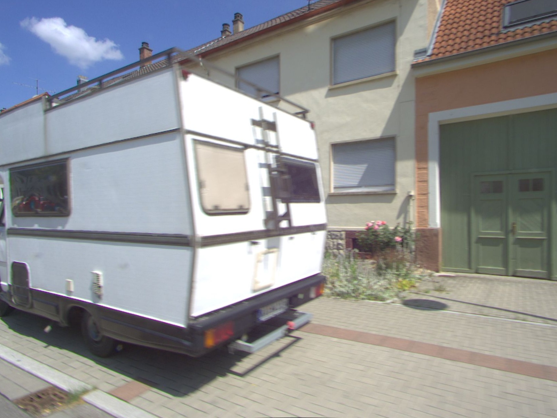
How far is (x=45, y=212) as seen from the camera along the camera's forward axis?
14.9 ft

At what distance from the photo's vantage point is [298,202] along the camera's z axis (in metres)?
3.77

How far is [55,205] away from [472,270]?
809 centimetres

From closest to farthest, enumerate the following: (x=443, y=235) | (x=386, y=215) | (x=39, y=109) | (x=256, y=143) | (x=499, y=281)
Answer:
(x=256, y=143) → (x=39, y=109) → (x=499, y=281) → (x=443, y=235) → (x=386, y=215)

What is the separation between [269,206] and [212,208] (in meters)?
0.80

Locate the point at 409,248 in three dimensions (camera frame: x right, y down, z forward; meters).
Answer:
(2.89, 0.83, 7.41)

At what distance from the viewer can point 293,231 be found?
333 centimetres

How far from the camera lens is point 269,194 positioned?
11.0ft

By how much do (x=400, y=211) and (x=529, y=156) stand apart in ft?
9.46

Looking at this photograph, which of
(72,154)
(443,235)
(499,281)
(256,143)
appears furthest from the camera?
(443,235)

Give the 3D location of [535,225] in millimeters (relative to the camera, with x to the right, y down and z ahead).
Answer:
(5423, 328, 6939)

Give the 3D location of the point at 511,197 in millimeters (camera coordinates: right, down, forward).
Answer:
(5062, -243, 7196)

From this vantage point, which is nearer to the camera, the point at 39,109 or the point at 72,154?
the point at 72,154

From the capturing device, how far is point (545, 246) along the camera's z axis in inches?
268

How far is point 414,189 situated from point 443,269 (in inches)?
76.9

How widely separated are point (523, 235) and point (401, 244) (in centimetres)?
264

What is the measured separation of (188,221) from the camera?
2.59m

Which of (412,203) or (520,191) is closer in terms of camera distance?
(520,191)

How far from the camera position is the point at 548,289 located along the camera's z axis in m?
6.00

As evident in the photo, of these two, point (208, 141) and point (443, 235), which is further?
point (443, 235)

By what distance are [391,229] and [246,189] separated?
6.24m

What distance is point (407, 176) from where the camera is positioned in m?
8.31

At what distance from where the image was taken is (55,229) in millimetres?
3738
